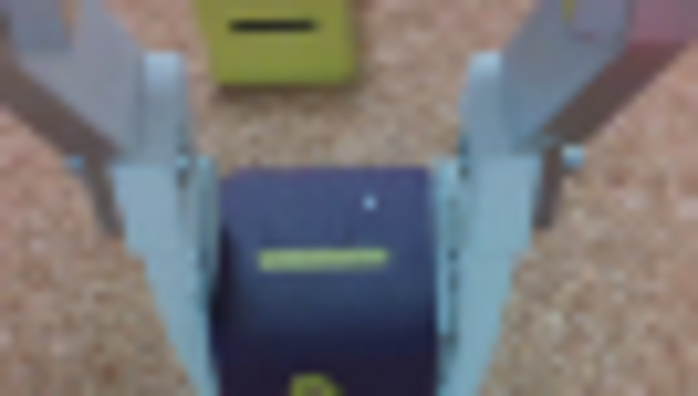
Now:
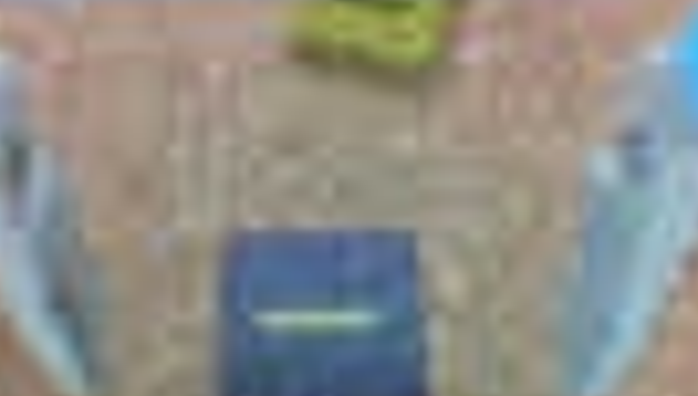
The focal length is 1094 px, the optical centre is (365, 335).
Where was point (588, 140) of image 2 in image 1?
hidden
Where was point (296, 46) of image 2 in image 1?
[223, 88]
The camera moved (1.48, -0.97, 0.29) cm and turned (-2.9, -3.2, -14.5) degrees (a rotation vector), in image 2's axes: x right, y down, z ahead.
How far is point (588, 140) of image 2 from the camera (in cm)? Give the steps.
Match in image 1: hidden, so can't triangulate
Depth by eye ≈ 25.0 cm
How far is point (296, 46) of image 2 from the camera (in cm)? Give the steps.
Match in image 1: (223, 88)
Lens distortion: small
Corrected for the turn = (223, 88) rotated by (2.9, 3.2, 14.5) degrees = (356, 10)
Shift in x = 356 - 296 = 60 px
Pixels from centre = 356 - 365 = -9 px
Depth = (focal length × move right - pixels from centre × move ahead) / shift = (1094 × 1.48 - (-9) × 0.29) / 60 = (1619.12 - (-2.61)) / 60 = 1621.73 / 60 = 27.0 cm
